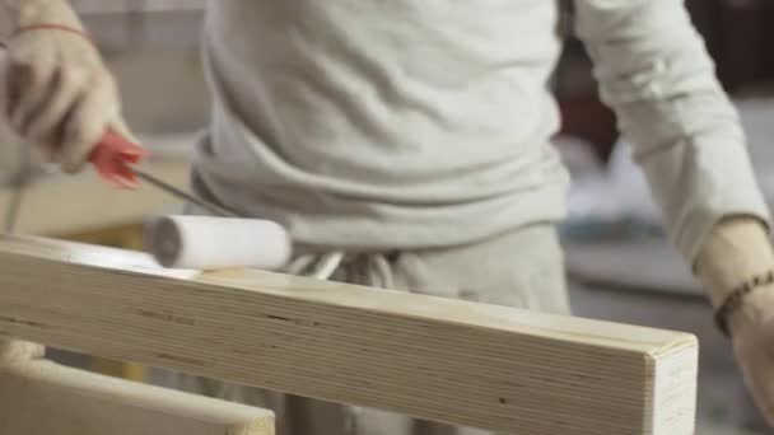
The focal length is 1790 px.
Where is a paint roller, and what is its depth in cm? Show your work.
Position in the image: (194, 232)
Edge pixels: (89, 155), (278, 267)
Size in the image = sqrt((278 - 89)**2 + (267 - 155)**2) = 220 px
True size ~ 16.1 cm
Depth = focal length * true size / size in the image = 1790 * 16.1 / 220 = 131.0 cm
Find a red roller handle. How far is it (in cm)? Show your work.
Position in the image: (117, 159)
Edge pixels: (102, 136), (135, 186)
Size in the image = sqrt((135 - 102)**2 + (186 - 136)**2) = 60 px
True size ~ 4.7 cm
Depth = focal length * true size / size in the image = 1790 * 4.7 / 60 = 140.2 cm
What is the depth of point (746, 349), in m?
1.439
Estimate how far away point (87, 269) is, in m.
1.308
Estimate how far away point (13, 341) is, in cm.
139.7
